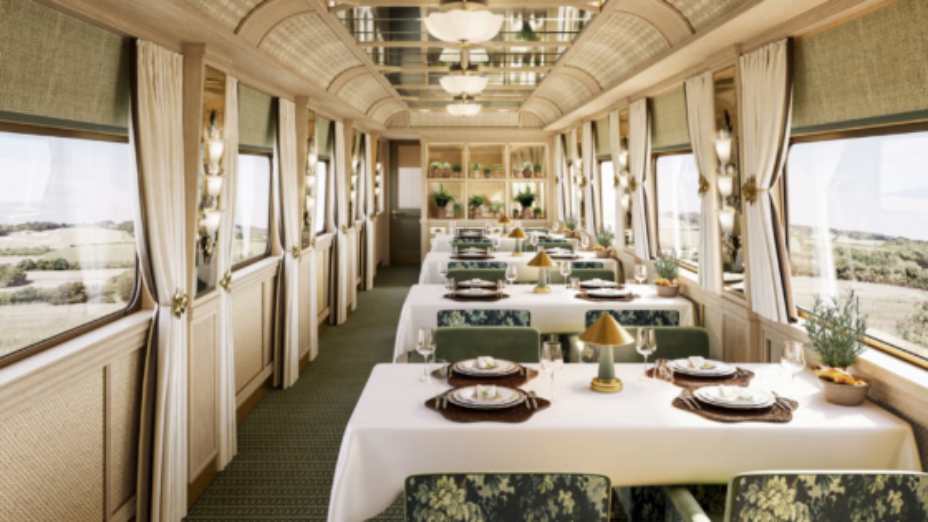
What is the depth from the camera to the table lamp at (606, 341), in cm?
287.9
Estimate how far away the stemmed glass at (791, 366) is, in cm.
279.5
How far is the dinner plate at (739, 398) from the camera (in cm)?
272.1
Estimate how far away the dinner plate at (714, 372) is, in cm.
313.5
